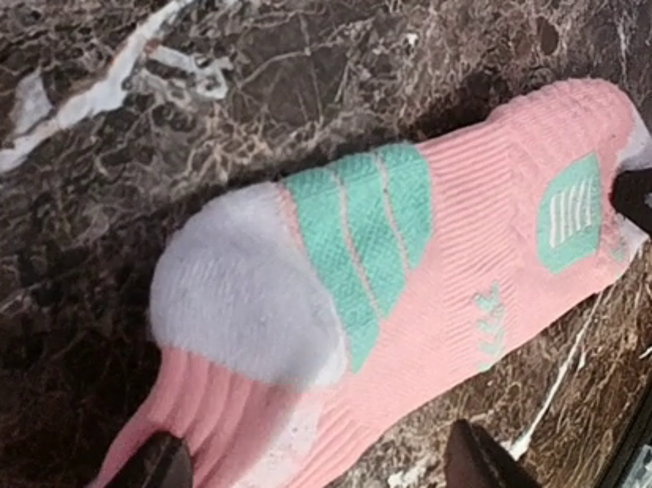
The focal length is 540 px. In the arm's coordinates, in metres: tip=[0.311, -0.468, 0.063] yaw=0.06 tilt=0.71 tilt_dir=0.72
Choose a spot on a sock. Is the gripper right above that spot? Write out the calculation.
Sock: pixel (329, 296)
Spot straight below the gripper: (277, 424)
Error right in the picture ≈ 0.020 m
Error up in the picture ≈ 0.024 m
Picture right, in the arm's axes = (cos(yaw), sin(yaw)) = (cos(0.06), sin(0.06)) = (0.998, 0.060)
Picture up, in the arm's axes = (-sin(yaw), cos(yaw)) = (-0.060, 0.998)
Move = error right × picture right + error up × picture up = 0.020 × (0.998, 0.060) + 0.024 × (-0.060, 0.998) = (0.019, 0.025) m
Goal = tip + move = (0.311, -0.468) + (0.019, 0.025) = (0.330, -0.443) m
Distance to move = √(0.019² + 0.025²) = 0.031 m
Lined up (within 0.02 m)? 0.031 ≥ 0.02, so no
